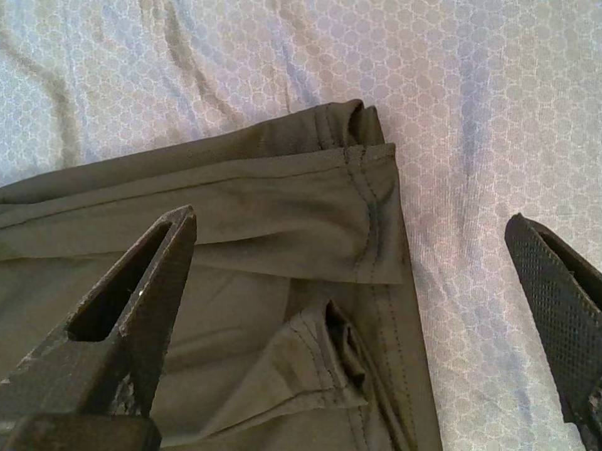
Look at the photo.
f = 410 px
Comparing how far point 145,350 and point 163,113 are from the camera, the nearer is point 145,350.
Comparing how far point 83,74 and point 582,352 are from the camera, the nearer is point 582,352.
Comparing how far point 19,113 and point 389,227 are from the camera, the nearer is point 389,227.
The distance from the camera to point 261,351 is 19.9cm.
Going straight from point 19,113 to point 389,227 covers 22.9cm.
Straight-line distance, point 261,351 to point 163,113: 13.8cm.
